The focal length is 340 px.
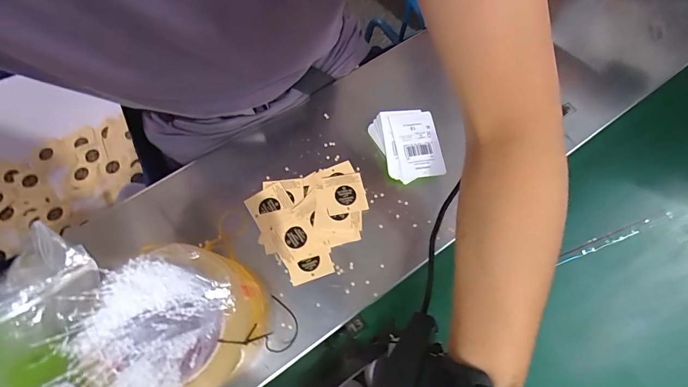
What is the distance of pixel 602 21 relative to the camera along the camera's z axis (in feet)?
1.84

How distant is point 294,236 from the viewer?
35.6 cm

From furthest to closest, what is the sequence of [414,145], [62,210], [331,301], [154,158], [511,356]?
[62,210] → [154,158] → [414,145] → [331,301] → [511,356]

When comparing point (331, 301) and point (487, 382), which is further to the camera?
point (331, 301)

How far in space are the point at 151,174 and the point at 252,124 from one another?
13.5 centimetres

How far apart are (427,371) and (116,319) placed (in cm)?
20.2

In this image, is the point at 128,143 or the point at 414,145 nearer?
the point at 414,145

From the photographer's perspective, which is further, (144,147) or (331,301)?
(144,147)

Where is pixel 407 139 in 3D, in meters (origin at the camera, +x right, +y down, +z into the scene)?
(0.071, -0.060, 0.382)

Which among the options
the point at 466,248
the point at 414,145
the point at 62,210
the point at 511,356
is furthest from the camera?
the point at 62,210

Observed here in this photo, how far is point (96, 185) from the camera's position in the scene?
55.1 centimetres

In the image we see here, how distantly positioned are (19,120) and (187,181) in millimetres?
301

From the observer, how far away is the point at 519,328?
0.20 metres

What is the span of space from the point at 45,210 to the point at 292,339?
1.569ft

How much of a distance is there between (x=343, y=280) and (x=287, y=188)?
0.380 ft

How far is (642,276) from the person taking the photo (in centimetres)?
38.7

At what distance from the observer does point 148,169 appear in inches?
16.19

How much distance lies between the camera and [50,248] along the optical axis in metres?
0.27

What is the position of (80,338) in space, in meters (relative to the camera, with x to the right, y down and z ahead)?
(-0.156, 0.086, 0.202)

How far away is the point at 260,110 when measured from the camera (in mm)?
386

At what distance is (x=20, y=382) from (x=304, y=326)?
21.8cm

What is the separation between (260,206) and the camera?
368mm

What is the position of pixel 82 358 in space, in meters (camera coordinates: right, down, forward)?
(-0.153, 0.097, 0.201)
